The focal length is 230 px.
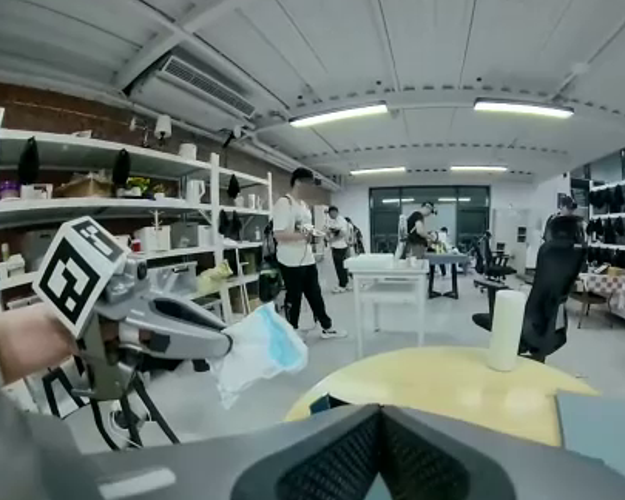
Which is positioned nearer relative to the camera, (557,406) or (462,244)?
(557,406)

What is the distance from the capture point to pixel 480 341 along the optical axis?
1.735 metres

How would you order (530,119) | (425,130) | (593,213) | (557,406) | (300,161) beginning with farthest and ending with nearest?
(300,161)
(425,130)
(530,119)
(593,213)
(557,406)

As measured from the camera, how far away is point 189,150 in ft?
7.683

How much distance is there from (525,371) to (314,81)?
326.9 cm

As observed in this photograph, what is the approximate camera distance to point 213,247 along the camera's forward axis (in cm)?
255.1

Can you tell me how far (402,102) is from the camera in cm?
258.5

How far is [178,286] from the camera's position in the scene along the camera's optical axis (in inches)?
82.22

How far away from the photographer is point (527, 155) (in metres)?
3.389

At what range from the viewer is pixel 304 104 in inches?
124.39

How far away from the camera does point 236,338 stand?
0.227m

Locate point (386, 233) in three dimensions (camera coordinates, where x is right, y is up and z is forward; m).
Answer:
(1.573, 0.383, 4.897)

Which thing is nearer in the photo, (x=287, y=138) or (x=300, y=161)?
(x=287, y=138)

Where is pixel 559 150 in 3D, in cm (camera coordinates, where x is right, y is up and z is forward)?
(446.5, 224.6, 280.4)

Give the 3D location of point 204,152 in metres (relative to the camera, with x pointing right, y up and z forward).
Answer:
(-1.516, 1.351, 3.230)

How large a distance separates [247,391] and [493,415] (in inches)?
68.04

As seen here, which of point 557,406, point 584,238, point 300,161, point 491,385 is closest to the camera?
point 557,406

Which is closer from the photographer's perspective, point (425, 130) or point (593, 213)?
point (593, 213)

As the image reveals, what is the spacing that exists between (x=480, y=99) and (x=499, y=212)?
3.568 m

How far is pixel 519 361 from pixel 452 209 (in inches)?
197.73

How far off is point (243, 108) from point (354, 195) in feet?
10.215

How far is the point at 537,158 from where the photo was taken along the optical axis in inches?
129.87

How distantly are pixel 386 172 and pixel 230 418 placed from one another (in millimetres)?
5108
